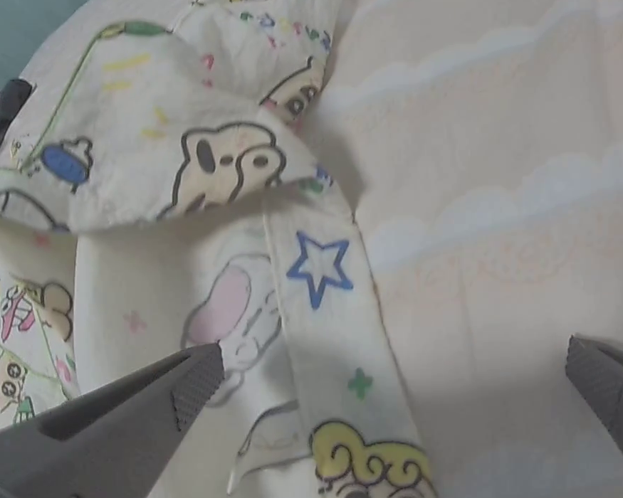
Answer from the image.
camera-nearest of the surface at x=75, y=186 and the surface at x=599, y=173	surface at x=599, y=173
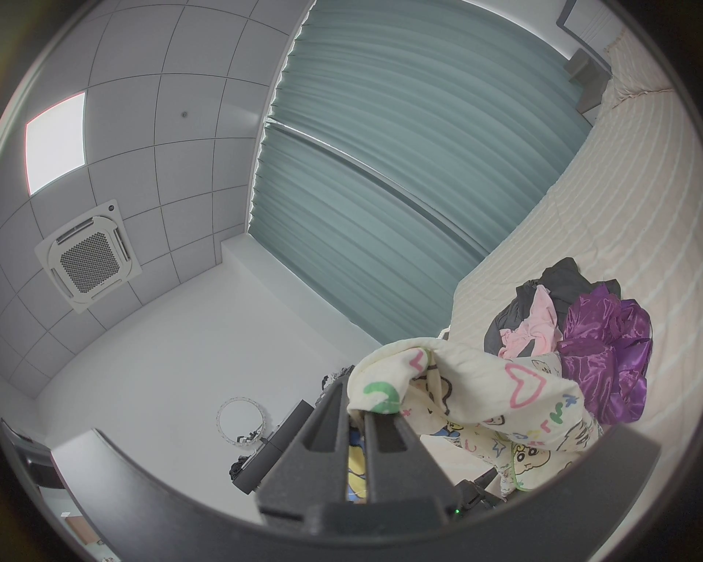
camera-nearest of the surface at x=227, y=326 and the surface at x=256, y=132	surface at x=256, y=132
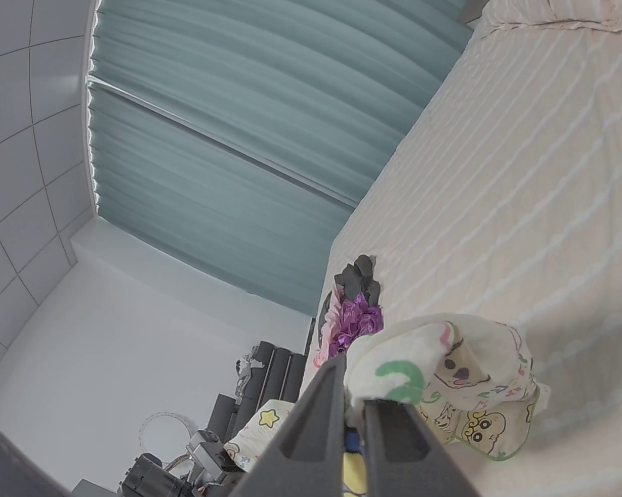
camera-nearest of the surface at x=357, y=125 and the surface at x=130, y=174	surface at x=357, y=125
